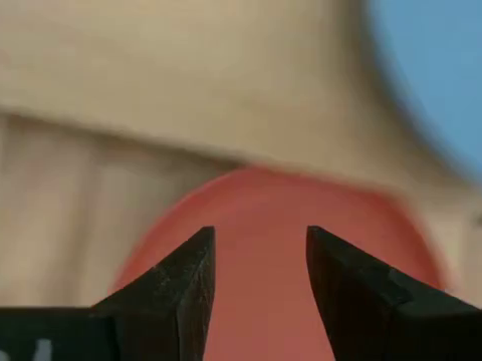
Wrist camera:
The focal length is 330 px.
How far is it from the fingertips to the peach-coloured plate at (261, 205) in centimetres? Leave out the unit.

8.0

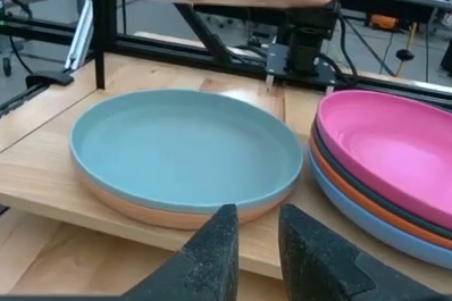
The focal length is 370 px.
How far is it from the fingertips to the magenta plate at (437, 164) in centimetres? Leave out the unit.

28.2

